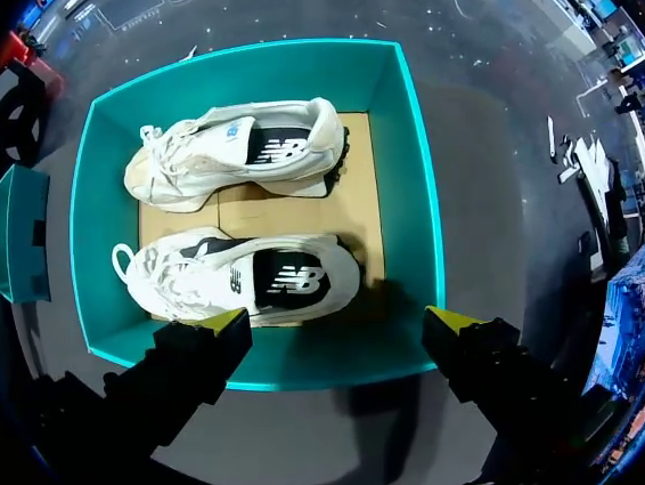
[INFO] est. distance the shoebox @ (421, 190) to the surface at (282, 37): 0.373 m.
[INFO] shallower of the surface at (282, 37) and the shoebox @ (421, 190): The shoebox @ (421, 190).
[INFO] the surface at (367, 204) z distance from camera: 0.301 m.
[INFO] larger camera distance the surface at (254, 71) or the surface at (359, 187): The surface at (359, 187).
